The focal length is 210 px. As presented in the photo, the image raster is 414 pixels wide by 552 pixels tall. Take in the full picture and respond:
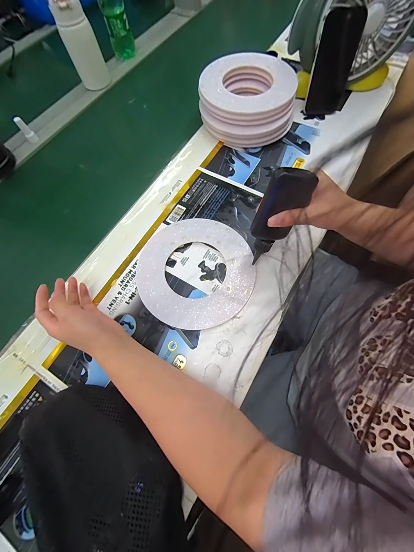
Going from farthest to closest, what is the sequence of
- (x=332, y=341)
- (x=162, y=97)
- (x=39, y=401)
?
(x=162, y=97) → (x=332, y=341) → (x=39, y=401)

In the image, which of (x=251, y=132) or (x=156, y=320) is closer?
(x=156, y=320)

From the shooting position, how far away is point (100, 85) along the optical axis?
0.57 m

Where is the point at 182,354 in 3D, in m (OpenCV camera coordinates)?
(-0.037, 0.115, 0.316)

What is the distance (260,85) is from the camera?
0.47 m

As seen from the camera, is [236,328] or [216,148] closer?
[236,328]

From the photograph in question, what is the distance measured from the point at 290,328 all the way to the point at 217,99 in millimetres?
537

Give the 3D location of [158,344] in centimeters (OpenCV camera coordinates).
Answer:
(-7.3, 10.3, 32.2)

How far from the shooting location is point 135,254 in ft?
1.24

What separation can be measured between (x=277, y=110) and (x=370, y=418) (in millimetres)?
501

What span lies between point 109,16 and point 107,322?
771 millimetres

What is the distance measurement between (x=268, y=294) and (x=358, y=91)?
563mm

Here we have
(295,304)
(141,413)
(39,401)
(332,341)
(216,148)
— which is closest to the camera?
(141,413)

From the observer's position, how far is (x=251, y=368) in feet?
1.01

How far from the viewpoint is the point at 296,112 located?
490 millimetres

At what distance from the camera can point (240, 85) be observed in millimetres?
473

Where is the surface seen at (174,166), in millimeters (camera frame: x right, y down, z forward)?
(-67, -226, 441)

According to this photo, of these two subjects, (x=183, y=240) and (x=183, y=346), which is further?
(x=183, y=240)

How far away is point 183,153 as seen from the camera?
45.6 centimetres

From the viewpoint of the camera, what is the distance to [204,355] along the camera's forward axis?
0.32m

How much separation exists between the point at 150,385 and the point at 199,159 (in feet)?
1.42

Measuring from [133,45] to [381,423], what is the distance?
0.97 metres

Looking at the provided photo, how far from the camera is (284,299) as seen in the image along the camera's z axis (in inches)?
13.26
